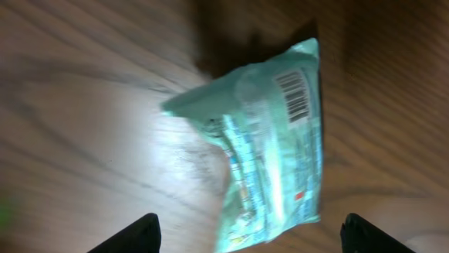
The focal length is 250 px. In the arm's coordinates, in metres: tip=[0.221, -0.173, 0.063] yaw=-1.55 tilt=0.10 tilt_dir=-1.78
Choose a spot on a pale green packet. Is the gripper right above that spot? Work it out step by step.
Pale green packet: pixel (265, 167)
Spot straight below the gripper: (241, 190)
Offset right in the image ~ 0.011 m
Offset up in the image ~ 0.011 m
Image right, in the arm's axes = (cos(yaw), sin(yaw)) = (cos(-1.55), sin(-1.55)) = (0.021, -1.000)
Image up, in the arm's axes = (-sin(yaw), cos(yaw)) = (1.000, 0.021)
Move = offset right * image right + offset up * image up = 0.011 * (0.021, -1.000) + 0.011 * (1.000, 0.021) = (0.011, -0.011) m
New position = tip + move = (0.221, -0.173) + (0.011, -0.011) = (0.232, -0.184) m
Distance to move = sqrt(0.011**2 + (-0.011)**2) = 0.016 m
Lined up (within 0.02 m)? 0.016 < 0.02, so yes
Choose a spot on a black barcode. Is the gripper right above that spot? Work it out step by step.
Black barcode: pixel (297, 96)
Spot straight below the gripper: (241, 190)
Offset right in the image ~ 0.026 m
Offset up in the image ~ 0.040 m
Image right, in the arm's axes = (cos(yaw), sin(yaw)) = (cos(-1.55), sin(-1.55)) = (0.021, -1.000)
Image up, in the arm's axes = (-sin(yaw), cos(yaw)) = (1.000, 0.021)
Move = offset right * image right + offset up * image up = 0.026 * (0.021, -1.000) + 0.040 * (1.000, 0.021) = (0.041, -0.025) m
New position = tip + move = (0.221, -0.173) + (0.041, -0.025) = (0.262, -0.198) m
Distance to move = sqrt(0.041**2 + (-0.025)**2) = 0.048 m
Lined up (within 0.02 m)? 0.048 >= 0.02, so no
